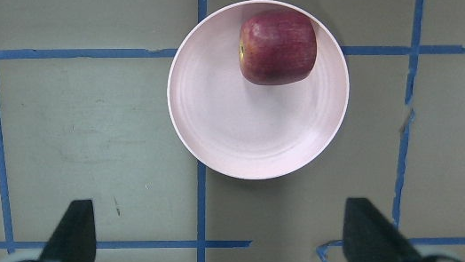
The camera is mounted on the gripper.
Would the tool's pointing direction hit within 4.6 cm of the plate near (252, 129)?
no
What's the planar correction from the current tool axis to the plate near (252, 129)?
right by 5.5 cm, down by 4.9 cm
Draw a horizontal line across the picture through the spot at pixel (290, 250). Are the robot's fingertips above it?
yes
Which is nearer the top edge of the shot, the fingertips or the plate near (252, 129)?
the plate near (252, 129)
